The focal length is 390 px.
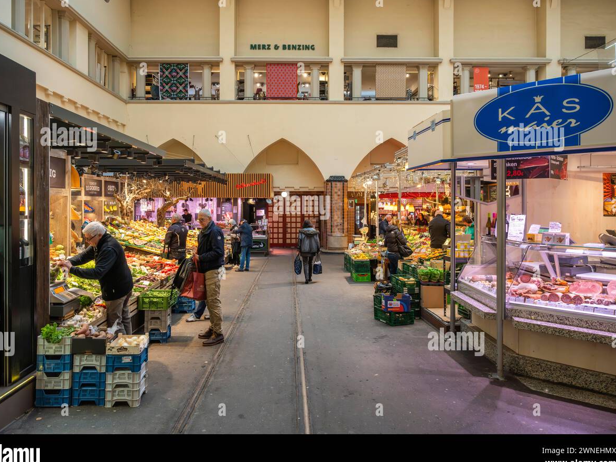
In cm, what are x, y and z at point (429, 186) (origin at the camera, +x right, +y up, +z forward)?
(461, 169, 1485)

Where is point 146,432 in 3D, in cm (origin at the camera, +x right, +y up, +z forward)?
(-131, -163, 312)

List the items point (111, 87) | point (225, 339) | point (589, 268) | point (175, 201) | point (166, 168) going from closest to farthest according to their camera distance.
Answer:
point (589, 268), point (225, 339), point (166, 168), point (175, 201), point (111, 87)

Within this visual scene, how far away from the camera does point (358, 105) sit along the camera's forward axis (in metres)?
17.3

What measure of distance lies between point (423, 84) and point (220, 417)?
17.1 m

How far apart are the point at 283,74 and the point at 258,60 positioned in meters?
1.24

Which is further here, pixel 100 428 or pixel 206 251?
pixel 206 251

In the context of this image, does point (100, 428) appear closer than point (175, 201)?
Yes

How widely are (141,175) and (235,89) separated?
7.12 meters

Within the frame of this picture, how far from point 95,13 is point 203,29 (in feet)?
15.4

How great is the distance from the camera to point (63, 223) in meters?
7.04

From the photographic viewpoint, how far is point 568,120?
3634mm

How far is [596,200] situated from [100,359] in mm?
11832

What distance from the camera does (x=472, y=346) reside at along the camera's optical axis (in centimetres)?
523

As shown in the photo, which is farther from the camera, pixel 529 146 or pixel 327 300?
pixel 327 300

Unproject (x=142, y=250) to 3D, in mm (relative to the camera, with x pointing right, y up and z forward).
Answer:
(-3812, -459, 8897)

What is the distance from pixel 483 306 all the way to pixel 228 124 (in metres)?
14.7

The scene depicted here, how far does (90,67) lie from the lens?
13.7m

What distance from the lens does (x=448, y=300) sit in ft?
21.8

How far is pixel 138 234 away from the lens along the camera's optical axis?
10.1m

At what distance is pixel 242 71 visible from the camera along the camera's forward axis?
57.9ft

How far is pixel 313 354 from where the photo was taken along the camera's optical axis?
5033 millimetres
